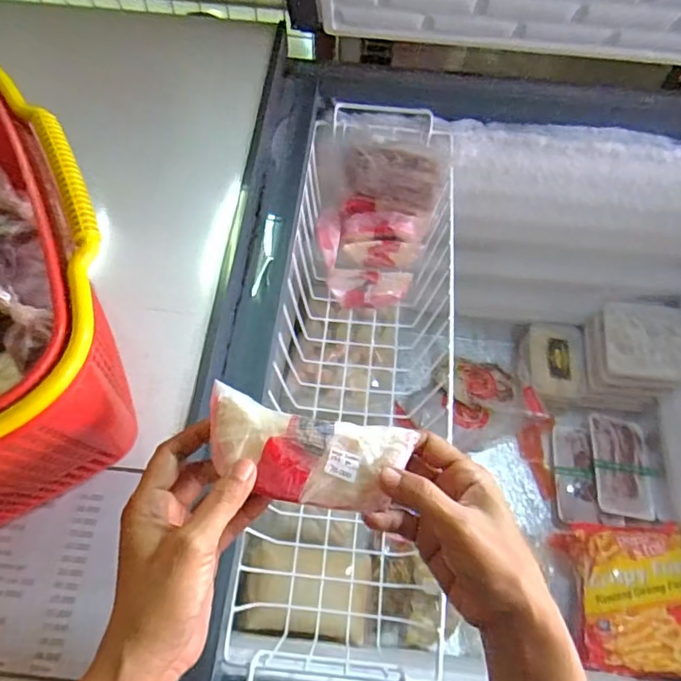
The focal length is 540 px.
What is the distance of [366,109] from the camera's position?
30.99 inches

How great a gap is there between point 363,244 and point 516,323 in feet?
1.913

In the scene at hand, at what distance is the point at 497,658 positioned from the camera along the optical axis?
33.1 cm

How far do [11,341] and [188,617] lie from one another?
211mm

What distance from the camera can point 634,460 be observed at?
1.253 meters

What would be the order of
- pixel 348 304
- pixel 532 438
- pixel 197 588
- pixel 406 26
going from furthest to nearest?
pixel 532 438 > pixel 348 304 > pixel 406 26 > pixel 197 588

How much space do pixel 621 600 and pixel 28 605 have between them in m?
1.026

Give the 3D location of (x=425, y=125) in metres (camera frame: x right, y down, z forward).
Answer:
(0.123, -0.312, 0.784)

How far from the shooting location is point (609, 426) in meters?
1.270

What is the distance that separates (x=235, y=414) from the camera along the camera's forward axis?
1.118 ft

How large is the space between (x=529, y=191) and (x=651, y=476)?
0.781m

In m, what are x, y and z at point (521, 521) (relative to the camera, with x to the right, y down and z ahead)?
(0.420, 0.420, 1.254)

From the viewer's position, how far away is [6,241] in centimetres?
38.2

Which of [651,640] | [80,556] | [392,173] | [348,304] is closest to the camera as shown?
[80,556]

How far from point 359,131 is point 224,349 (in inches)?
15.43

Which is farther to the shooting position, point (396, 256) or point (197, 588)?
point (396, 256)

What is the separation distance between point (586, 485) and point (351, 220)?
0.822m

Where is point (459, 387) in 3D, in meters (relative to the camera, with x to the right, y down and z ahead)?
(0.272, 0.108, 1.238)

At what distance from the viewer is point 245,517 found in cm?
35.6

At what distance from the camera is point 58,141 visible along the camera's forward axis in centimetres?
33.5

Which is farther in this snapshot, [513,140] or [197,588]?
[513,140]

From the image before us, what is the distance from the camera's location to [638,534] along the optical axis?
1076 millimetres

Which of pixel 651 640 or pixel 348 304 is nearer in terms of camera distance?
pixel 348 304
